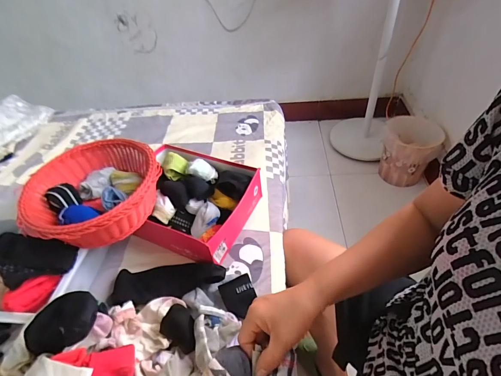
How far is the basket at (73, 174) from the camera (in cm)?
66.3
